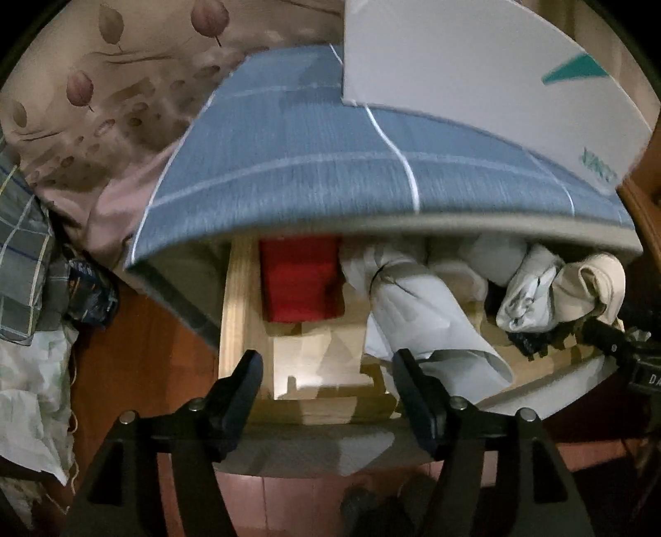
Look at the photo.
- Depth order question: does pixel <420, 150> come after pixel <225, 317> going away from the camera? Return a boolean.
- False
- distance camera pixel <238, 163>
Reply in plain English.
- About 109 millimeters.
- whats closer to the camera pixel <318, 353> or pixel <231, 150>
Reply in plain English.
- Looks like pixel <231, 150>.
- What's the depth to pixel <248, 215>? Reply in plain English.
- It's about 91 millimeters away.
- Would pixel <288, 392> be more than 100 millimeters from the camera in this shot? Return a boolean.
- True
